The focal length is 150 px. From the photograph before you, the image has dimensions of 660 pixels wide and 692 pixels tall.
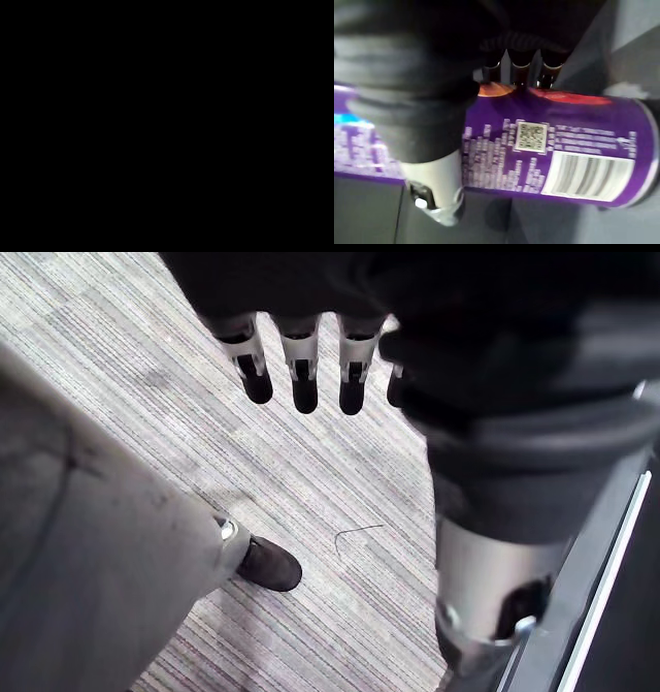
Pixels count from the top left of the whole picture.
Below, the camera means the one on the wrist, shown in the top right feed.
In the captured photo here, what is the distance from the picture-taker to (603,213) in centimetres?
12.3

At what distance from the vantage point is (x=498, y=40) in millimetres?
66

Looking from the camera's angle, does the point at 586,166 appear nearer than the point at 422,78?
No

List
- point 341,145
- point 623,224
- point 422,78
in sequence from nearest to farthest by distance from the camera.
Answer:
point 422,78, point 341,145, point 623,224

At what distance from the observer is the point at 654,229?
0.090m

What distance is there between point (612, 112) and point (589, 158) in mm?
31

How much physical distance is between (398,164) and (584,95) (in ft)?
0.373

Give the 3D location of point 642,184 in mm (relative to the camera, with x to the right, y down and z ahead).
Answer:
(84, 32, 85)

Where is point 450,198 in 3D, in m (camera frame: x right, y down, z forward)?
(-0.020, 0.034, 0.074)

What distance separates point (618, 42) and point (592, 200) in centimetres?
12.9

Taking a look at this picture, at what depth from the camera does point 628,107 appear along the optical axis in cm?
9.0

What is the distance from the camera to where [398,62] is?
41mm

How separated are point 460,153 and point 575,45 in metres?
0.077

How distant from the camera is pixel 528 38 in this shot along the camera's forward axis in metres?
0.068

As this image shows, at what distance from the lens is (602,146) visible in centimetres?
8.1

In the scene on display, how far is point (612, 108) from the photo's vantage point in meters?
0.088

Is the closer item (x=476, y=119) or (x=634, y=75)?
(x=476, y=119)
